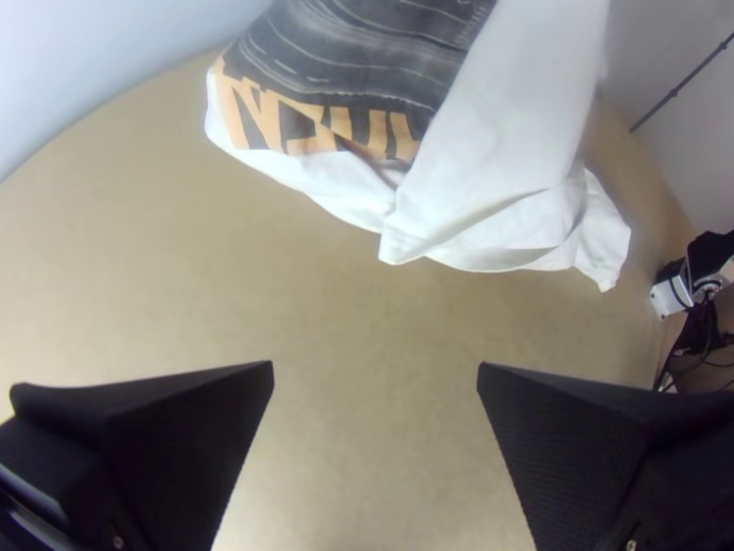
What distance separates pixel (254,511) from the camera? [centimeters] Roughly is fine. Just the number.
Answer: 24
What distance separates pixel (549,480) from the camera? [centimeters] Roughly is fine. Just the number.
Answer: 6
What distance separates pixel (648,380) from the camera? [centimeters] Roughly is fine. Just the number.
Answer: 36
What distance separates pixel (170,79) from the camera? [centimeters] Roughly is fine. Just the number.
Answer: 37
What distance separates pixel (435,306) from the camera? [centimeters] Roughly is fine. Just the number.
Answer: 33
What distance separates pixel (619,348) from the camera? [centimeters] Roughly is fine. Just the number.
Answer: 36
